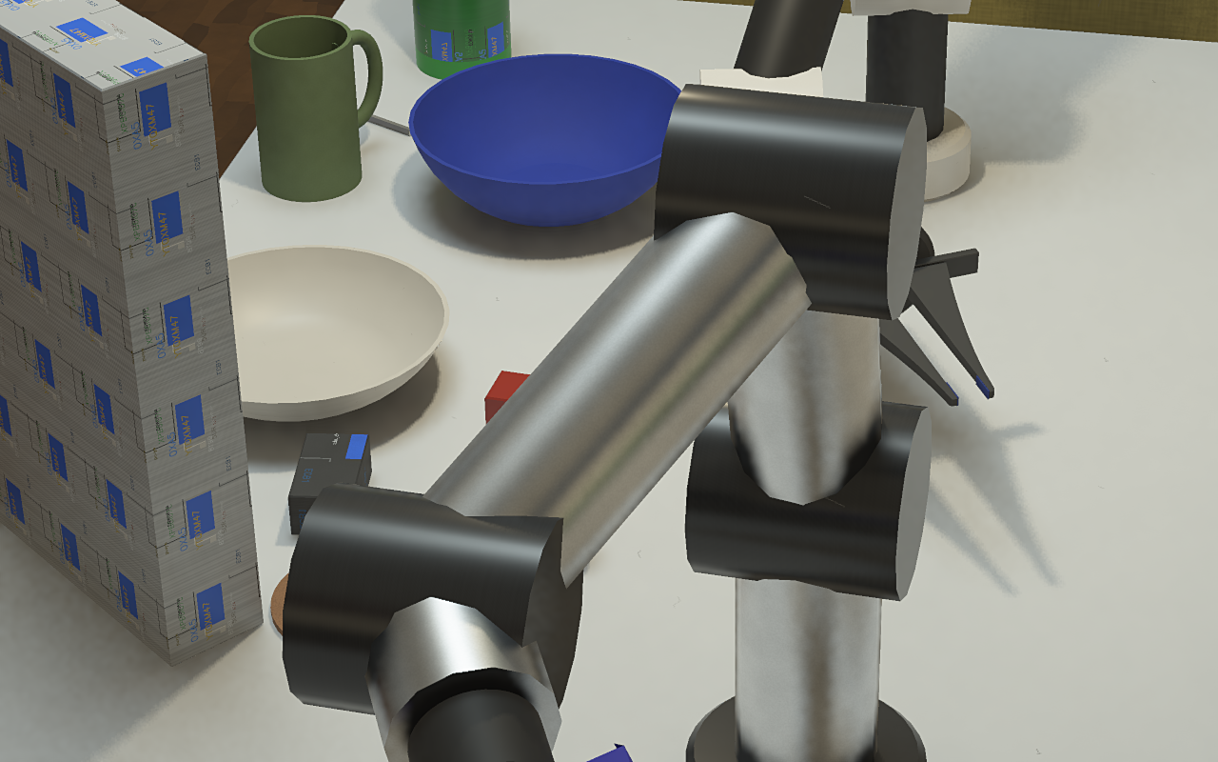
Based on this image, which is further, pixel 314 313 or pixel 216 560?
pixel 314 313

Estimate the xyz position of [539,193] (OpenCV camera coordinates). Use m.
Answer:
(-0.043, -0.115, 1.887)

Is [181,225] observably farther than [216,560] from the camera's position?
No

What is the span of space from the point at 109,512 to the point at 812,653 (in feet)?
1.298

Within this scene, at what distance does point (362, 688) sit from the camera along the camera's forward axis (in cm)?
115.8

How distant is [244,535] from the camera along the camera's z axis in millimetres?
1564

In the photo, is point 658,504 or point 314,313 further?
point 314,313

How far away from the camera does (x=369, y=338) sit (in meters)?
1.829

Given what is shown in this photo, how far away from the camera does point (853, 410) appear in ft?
4.237

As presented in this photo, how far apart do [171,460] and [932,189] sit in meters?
0.639

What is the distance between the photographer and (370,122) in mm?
2080

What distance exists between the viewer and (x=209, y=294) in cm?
148.4

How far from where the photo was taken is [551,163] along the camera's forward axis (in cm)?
201.7

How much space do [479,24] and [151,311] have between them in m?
0.692

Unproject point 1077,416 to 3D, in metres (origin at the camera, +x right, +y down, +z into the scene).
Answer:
(0.269, 0.020, 1.751)

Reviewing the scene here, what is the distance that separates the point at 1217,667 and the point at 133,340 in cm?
56.8

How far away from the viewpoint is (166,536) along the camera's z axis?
1529 millimetres
